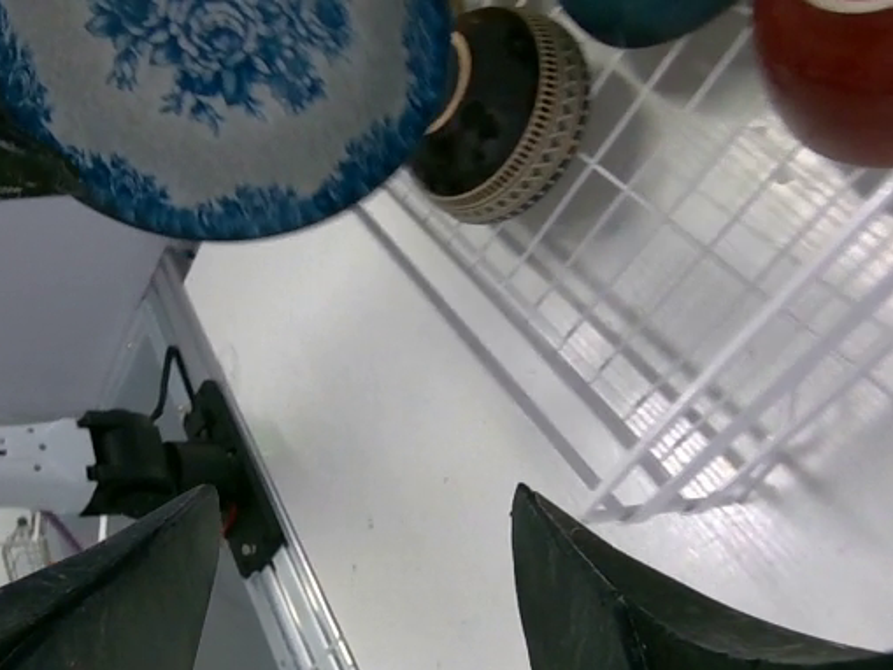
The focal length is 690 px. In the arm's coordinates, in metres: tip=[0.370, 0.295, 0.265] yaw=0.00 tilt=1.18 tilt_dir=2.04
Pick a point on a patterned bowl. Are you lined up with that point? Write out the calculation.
Patterned bowl: at (207, 118)
Where the gripper would land if it went straight down: (778, 492)
Gap right in the picture ≈ -0.071 m
Gap up in the picture ≈ 0.115 m
Picture right, in the arm's axes = (cos(yaw), sin(yaw)) = (cos(0.00), sin(0.00)) = (1.000, 0.000)
Picture up, in the arm's axes = (-sin(yaw), cos(yaw)) = (0.000, 1.000)
Move = gap right · picture right + gap up · picture up = -0.071 · (1.000, 0.000) + 0.115 · (0.000, 1.000) = (-0.071, 0.115) m
Target = tip + move = (0.370, 0.295) + (-0.071, 0.115) = (0.299, 0.410) m
Distance to move = √((-0.071)² + 0.115²) = 0.135 m
Lined up (within 0.02 m)? 0.135 ≥ 0.02, so no
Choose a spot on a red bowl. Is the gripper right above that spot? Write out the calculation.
Red bowl: at (848, 65)
Where the gripper would land if it went straight down: (778, 492)
Gap right in the picture ≈ 0.060 m
Gap up in the picture ≈ 0.138 m
Picture right, in the arm's axes = (cos(yaw), sin(yaw)) = (cos(0.00), sin(0.00)) = (1.000, 0.000)
Picture up, in the arm's axes = (-sin(yaw), cos(yaw)) = (0.000, 1.000)
Move = gap right · picture right + gap up · picture up = 0.060 · (1.000, 0.000) + 0.138 · (0.000, 1.000) = (0.060, 0.138) m
Target = tip + move = (0.370, 0.295) + (0.060, 0.138) = (0.430, 0.433) m
Distance to move = √(0.060² + 0.138²) = 0.150 m
Lined up (within 0.02 m)? 0.150 ≥ 0.02, so no
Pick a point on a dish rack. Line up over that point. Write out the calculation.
Dish rack: at (714, 288)
Where the gripper would land if it went straight down: (778, 492)
Gap right in the picture ≈ -0.024 m
Gap up in the picture ≈ 0.101 m
Picture right, in the arm's axes = (cos(yaw), sin(yaw)) = (cos(0.00), sin(0.00)) = (1.000, 0.000)
Picture up, in the arm's axes = (-sin(yaw), cos(yaw)) = (0.000, 1.000)
Move = gap right · picture right + gap up · picture up = -0.024 · (1.000, 0.000) + 0.101 · (0.000, 1.000) = (-0.024, 0.101) m
Target = tip + move = (0.370, 0.295) + (-0.024, 0.101) = (0.346, 0.396) m
Distance to move = √((-0.024)² + 0.101²) = 0.104 m
Lined up to begin with (within 0.02 m)? 0.104 ≥ 0.02, so no
